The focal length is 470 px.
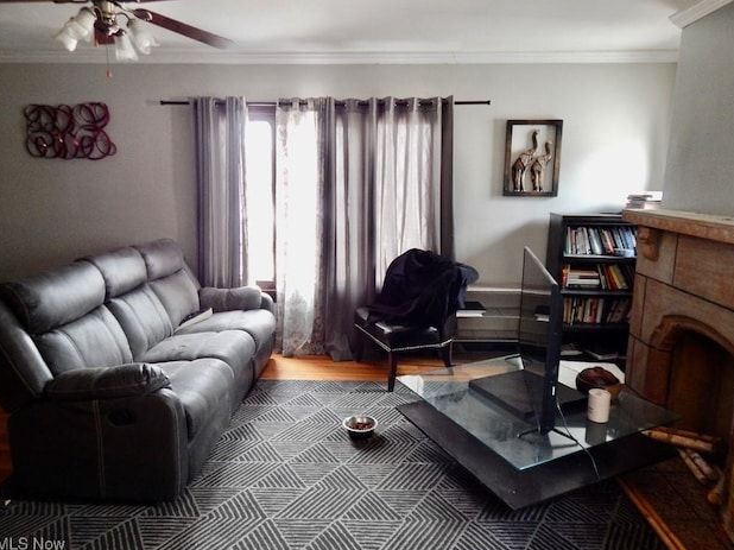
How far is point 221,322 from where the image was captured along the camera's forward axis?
339 cm

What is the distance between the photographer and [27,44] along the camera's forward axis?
12.1 feet

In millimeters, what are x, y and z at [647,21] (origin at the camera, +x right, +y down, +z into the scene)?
(1812, -1632, 3017)

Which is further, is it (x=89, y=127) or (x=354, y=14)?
(x=89, y=127)

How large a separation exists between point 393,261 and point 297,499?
81.4 inches

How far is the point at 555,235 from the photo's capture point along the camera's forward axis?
12.5 feet

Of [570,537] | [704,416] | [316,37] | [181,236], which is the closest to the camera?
[570,537]

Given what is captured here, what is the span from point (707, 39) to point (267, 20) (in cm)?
257

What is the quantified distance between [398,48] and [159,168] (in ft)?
7.29

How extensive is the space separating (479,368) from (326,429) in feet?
3.69

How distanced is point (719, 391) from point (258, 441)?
2.55m

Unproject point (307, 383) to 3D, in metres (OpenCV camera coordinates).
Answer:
(-0.45, 0.80, 3.49)

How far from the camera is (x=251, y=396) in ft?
10.7

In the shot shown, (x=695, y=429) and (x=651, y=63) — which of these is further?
(x=651, y=63)

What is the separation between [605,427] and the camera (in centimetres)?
223

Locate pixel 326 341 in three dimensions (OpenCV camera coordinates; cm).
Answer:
(-35, 57, 406)

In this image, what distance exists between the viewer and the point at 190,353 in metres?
2.79

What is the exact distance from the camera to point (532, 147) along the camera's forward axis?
3.89 metres

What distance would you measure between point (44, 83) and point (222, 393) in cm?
326

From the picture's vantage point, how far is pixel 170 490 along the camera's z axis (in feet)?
6.91

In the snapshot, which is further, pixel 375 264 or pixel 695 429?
pixel 375 264

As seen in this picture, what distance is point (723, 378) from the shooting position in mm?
2498

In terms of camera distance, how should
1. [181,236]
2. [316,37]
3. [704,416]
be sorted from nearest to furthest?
[704,416]
[316,37]
[181,236]
